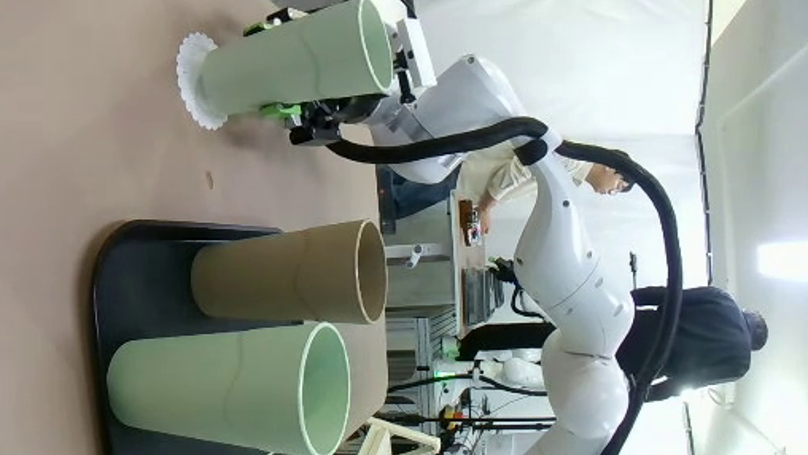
the brown cup at x=318, y=272–the mint cup at x=269, y=390 distance (mm): 132
physical length of the mint cup at x=269, y=390 (mm): 164
the brown cup at x=318, y=272 observed depth (mm): 424
width of the mint cup at x=269, y=390 in scene (mm): 67
